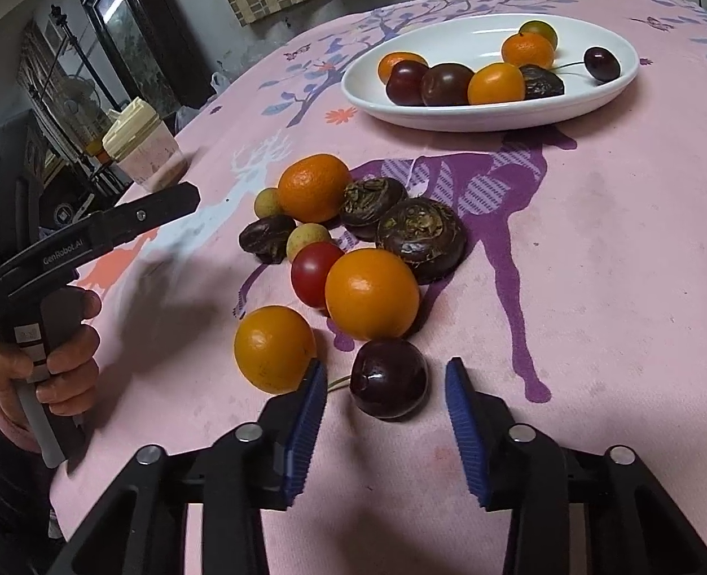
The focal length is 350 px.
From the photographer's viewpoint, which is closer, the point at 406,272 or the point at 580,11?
the point at 406,272

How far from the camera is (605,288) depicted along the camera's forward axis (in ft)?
0.370

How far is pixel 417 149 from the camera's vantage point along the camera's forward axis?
0.706 ft

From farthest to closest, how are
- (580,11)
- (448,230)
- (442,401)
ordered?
(580,11), (448,230), (442,401)

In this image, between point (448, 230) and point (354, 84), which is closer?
point (448, 230)

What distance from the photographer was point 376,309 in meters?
0.125

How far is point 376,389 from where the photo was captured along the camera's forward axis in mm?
112

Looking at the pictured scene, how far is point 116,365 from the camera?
0.730 ft

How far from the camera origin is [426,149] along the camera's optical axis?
211 mm

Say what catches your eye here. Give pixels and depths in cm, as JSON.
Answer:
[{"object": "white oval plate", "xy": [498, 118], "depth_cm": 16.4}, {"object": "dark cherry", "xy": [389, 378], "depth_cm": 11.1}, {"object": "red tomato", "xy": [317, 271], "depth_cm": 15.4}]

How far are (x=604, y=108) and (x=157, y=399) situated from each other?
13.67 inches

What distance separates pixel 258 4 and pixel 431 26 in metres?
1.139

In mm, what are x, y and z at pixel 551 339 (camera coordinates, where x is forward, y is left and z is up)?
(115, -74, -20)

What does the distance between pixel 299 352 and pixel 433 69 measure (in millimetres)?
193

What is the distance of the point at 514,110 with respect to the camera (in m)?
0.154

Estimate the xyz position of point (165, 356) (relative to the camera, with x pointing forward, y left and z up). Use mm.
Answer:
(201, 124, -45)

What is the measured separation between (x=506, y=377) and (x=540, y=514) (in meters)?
0.071

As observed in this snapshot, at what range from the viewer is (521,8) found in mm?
341
